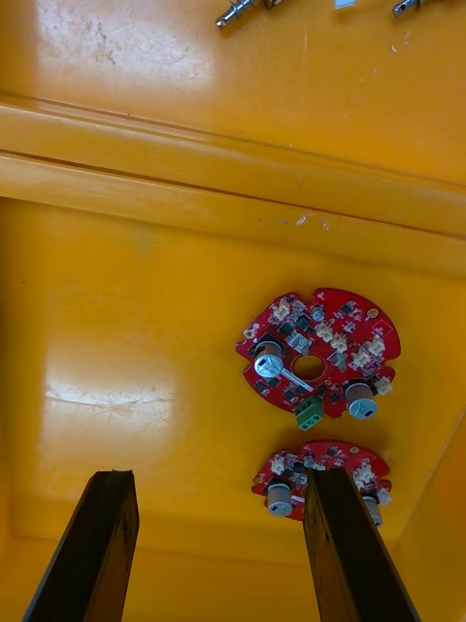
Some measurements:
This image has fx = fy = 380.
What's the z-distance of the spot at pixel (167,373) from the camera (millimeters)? 240
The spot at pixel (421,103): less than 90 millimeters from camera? No.
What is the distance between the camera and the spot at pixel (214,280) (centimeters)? 21.8
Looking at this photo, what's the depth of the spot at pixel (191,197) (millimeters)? 138
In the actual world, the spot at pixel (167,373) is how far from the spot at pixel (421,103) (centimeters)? 20.2
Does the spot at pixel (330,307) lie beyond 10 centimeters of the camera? Yes.
